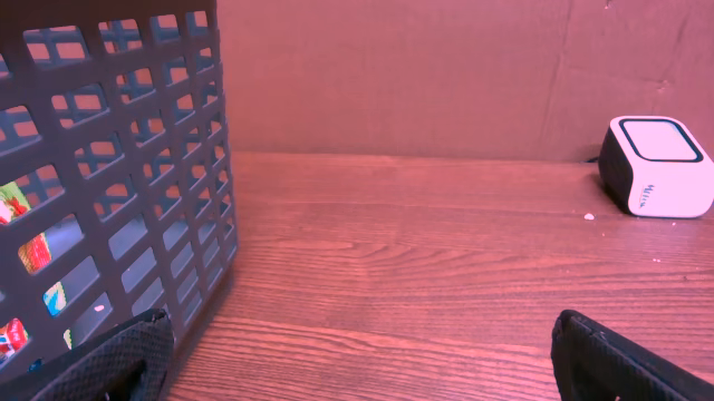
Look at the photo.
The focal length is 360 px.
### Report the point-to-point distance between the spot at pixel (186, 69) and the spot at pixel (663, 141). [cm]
52.8

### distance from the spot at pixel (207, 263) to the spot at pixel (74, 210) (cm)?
13.2

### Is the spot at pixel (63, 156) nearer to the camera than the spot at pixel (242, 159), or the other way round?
spot at pixel (63, 156)

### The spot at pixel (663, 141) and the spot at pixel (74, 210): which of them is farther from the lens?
spot at pixel (663, 141)

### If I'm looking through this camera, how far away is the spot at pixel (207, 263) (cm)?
27.5

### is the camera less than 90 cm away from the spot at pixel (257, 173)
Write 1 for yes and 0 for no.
1

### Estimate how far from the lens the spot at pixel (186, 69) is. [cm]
22.1

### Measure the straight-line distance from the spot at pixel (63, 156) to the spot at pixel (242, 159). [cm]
49.7

